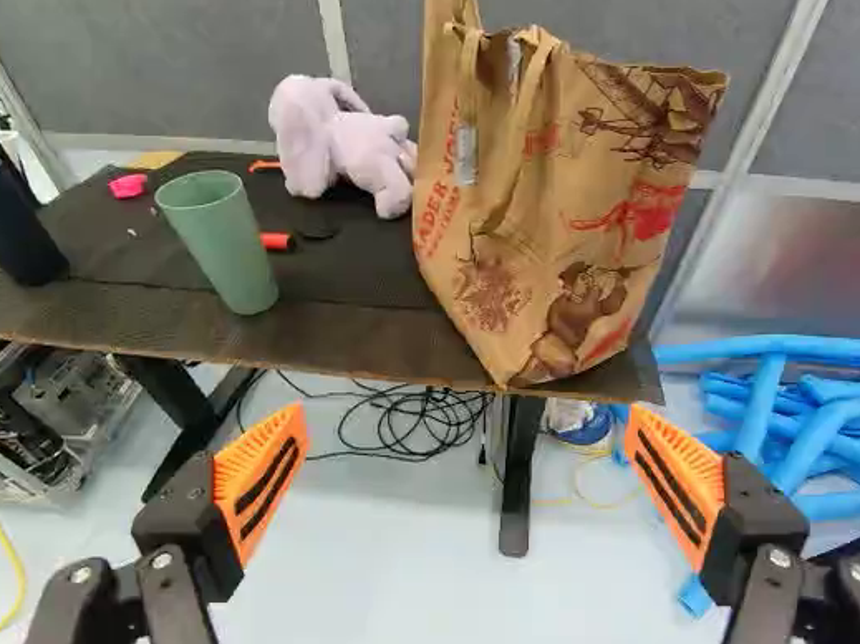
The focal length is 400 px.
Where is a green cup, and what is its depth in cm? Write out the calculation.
Position in the image: (221, 244)
Endpoints: (195, 260), (255, 219)
Size in pixels = sqrt((255 - 195)**2 + (260 - 219)**2) = 73 px
Actual size ~ 8.4 cm
Depth = focal length * actual size / size in pixels = 400 * 8.4 / 73 = 46.0 cm
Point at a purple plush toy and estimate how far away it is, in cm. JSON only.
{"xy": [342, 146], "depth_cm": 68.3}
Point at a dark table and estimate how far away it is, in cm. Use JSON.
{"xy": [338, 325], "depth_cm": 53.0}
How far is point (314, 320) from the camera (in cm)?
53.5
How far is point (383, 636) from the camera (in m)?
0.805
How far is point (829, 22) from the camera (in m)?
0.672
